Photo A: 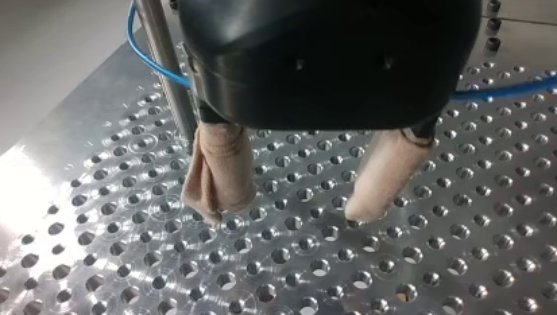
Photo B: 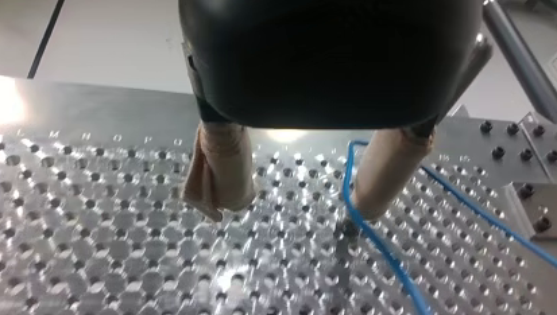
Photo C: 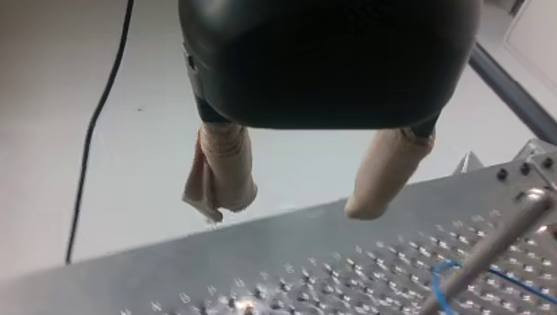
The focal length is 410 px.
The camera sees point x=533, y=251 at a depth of 347 millimetres.
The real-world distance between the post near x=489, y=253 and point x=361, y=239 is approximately 132 millimetres.
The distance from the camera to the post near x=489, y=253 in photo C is 215 millimetres.
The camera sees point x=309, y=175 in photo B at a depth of 307 millimetres.
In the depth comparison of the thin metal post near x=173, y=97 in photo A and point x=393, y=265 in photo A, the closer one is point x=393, y=265 in photo A.
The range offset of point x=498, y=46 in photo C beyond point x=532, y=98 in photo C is 1266 millimetres.
